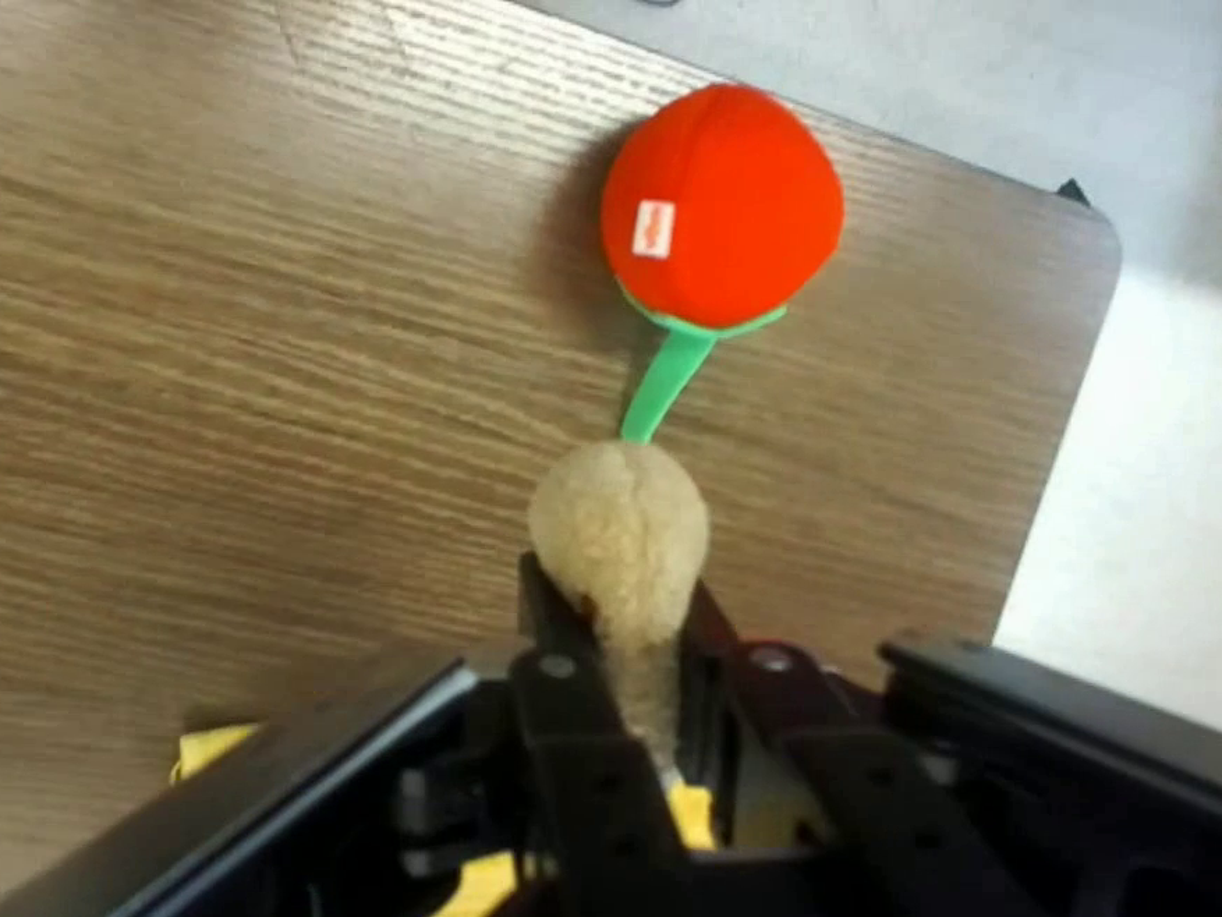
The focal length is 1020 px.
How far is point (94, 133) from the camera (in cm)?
22.0
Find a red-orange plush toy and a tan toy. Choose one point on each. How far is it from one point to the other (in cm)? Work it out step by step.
Red-orange plush toy: at (721, 204), depth ≈ 21.6 cm
Tan toy: at (627, 590), depth ≈ 14.4 cm
Difference in the image plane ≈ 8.2 cm
Depth difference = 21.6 - 14.4 = 7.2 cm
Straight-line distance = √(difference in the image plane² + depth difference²) = √(8.2² + 7.2²) = 10.9 cm
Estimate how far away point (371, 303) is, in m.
0.239
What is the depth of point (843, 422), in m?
0.271
